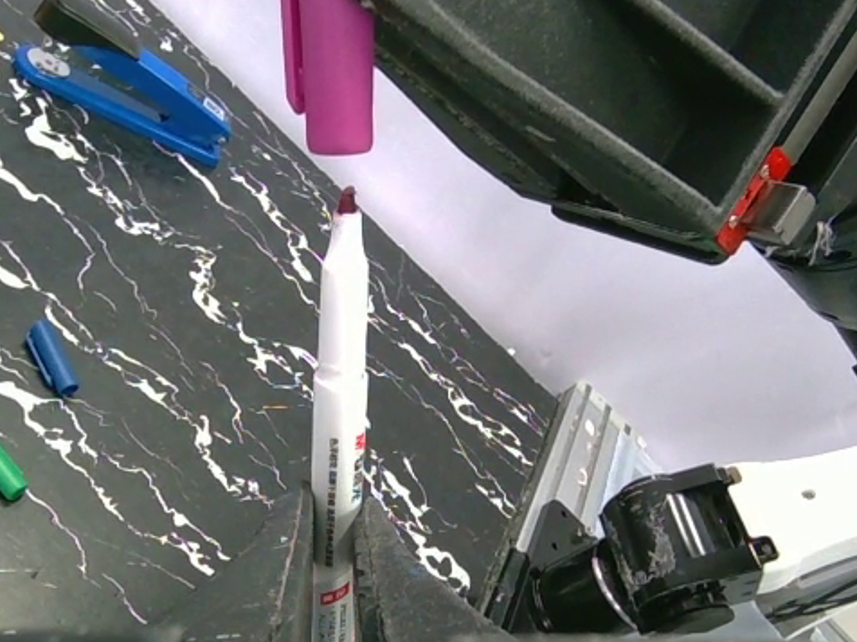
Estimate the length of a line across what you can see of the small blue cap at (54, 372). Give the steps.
Physical size ≈ 4.3 cm
Opposite edges: (34, 324), (66, 398)
Size in the image = √((66 - 34)² + (398 - 324)²) = 81 px
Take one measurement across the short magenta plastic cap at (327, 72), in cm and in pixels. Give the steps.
Physical size ≈ 1.5 cm
Opposite edges: (285, 72), (373, 72)
Size in the image = 373 - 285 = 88 px
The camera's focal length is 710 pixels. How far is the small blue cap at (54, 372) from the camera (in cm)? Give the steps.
Depth = focal length × physical size / size in the image = 710 × 4.3 / 81 = 37.7 cm
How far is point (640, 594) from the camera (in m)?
0.399
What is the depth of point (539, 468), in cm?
58.8
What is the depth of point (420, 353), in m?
0.578
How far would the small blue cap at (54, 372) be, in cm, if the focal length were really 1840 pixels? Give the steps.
Depth = focal length × physical size / size in the image = 1840 × 4.3 / 81 = 97.7 cm
